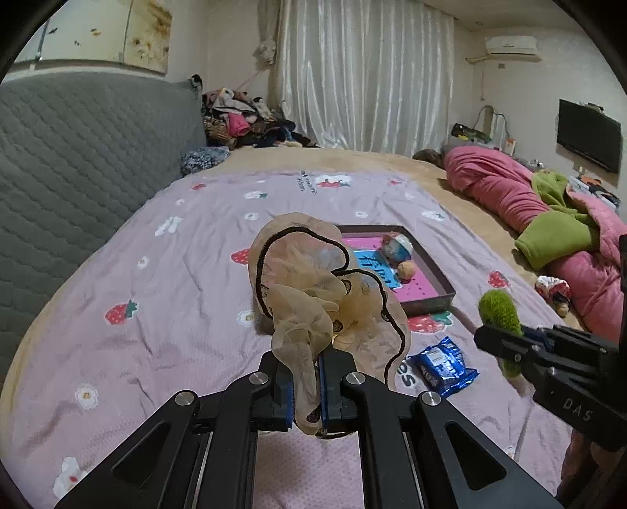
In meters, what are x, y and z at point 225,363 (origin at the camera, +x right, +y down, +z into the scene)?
(-0.101, 0.114, 0.260)

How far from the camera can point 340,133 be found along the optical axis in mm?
2297

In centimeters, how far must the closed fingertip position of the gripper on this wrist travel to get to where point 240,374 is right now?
16.7

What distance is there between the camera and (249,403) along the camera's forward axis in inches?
2.58

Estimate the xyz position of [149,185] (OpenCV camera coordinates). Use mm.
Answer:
(-634, -329, 767)

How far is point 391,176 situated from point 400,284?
71.5 cm

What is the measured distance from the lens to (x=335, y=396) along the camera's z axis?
2.88 inches

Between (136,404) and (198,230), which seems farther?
(198,230)

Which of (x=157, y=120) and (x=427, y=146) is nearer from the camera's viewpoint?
(x=157, y=120)

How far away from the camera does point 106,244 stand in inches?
17.20

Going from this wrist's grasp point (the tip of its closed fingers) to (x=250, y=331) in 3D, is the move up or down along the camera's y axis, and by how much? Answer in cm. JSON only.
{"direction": "down", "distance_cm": 4.9}

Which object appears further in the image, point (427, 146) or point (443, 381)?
point (427, 146)

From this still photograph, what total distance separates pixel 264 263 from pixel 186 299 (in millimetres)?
305

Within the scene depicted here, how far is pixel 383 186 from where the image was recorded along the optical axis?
2.657 feet

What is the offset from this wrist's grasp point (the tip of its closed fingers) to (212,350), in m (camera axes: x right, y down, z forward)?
(-0.121, 0.068, 0.142)

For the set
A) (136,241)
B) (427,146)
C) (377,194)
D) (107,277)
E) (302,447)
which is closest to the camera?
(302,447)

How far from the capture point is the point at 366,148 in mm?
2474

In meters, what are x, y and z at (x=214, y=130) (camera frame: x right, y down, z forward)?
(-0.682, -0.991, 1.442)

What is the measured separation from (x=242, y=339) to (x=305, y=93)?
2.549 m

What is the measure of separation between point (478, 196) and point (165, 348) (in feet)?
3.625

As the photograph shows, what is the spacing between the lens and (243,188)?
0.726m

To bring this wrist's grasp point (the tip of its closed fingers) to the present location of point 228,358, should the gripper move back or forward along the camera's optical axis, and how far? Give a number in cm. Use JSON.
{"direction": "forward", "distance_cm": 13.6}

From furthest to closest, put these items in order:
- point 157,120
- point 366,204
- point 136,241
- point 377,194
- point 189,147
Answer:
1. point 189,147
2. point 157,120
3. point 377,194
4. point 366,204
5. point 136,241

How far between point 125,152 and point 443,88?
3334 millimetres

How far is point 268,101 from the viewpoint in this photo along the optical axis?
2127mm

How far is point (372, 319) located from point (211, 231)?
0.478 m

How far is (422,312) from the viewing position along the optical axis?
1.126 ft
